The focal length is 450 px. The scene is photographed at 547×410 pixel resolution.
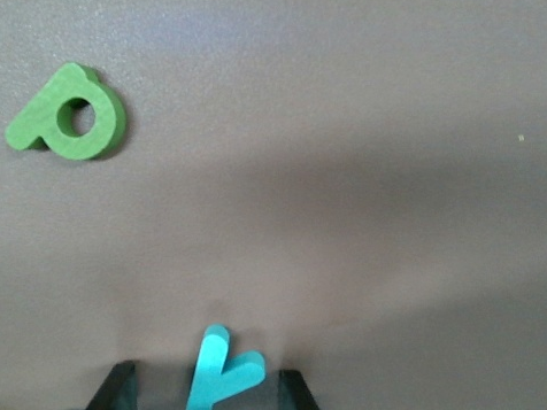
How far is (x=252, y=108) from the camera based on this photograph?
133 mm

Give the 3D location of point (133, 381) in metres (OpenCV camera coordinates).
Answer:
(-0.049, 0.062, 0.149)

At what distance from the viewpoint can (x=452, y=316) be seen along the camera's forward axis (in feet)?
0.475

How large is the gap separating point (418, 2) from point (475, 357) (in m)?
0.110

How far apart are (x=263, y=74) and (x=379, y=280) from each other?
7.3 centimetres

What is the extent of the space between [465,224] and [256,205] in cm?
6.4

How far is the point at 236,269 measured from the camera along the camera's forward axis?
14.2cm

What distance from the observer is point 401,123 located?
13.4cm

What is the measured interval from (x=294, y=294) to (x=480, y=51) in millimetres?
89

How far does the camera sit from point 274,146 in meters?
0.135

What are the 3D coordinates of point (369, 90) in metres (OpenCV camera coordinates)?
(0.027, -0.033, 0.132)

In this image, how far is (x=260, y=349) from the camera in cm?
14.8

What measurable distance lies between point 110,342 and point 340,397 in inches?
3.20

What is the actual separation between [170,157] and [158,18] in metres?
0.040

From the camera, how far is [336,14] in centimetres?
12.8

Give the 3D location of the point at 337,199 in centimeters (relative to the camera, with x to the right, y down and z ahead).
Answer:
(1.9, -0.2, 13.8)

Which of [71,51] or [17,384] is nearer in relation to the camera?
[71,51]

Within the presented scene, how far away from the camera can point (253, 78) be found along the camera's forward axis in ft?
0.431

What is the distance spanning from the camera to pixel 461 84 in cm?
13.2
